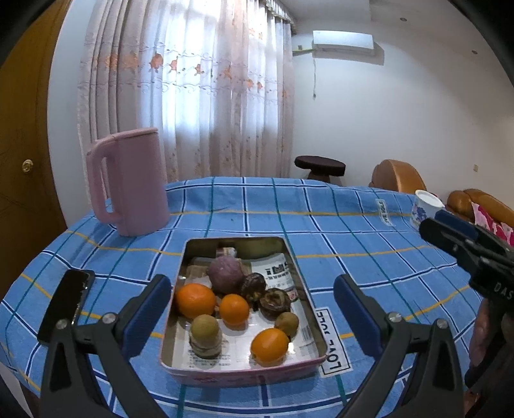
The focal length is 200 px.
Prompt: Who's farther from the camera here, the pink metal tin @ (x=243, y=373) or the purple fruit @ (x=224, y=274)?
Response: The purple fruit is deeper.

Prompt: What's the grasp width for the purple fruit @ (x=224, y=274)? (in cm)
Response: I'd put it at 4.8 centimeters.

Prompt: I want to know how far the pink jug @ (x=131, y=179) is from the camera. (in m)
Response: Roughly 0.321 meters from the viewpoint.

